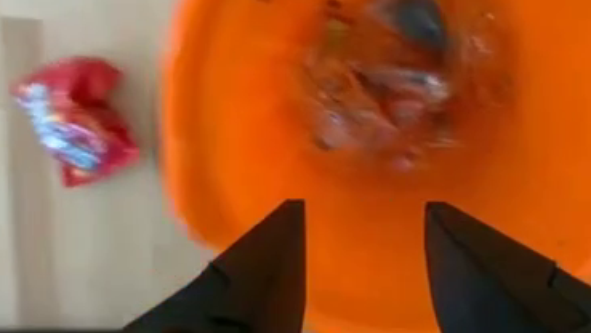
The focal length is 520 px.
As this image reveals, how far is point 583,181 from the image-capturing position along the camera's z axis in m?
0.185

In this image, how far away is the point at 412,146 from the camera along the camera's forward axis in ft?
0.856

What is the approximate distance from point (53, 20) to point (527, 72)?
25.5 cm

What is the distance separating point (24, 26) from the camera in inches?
11.67

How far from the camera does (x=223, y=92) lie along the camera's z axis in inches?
7.49

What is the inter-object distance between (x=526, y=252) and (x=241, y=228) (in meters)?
0.117

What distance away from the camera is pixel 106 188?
31.6cm

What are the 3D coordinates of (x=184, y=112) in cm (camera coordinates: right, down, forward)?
(-3.5, -1.8, 16.9)

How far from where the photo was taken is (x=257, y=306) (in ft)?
0.212

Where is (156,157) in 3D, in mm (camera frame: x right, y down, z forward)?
(-81, -6, 309)

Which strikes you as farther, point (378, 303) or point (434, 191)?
point (434, 191)

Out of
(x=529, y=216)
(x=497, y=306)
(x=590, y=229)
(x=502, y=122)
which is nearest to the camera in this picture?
(x=497, y=306)

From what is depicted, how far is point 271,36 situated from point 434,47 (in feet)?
0.274

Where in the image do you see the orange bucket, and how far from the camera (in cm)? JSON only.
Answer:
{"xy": [444, 80], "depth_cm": 25.1}

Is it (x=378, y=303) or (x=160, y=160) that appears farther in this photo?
(x=160, y=160)

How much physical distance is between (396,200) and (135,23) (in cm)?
17.4

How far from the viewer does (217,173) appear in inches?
7.17

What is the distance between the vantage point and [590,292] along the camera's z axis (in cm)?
6.7
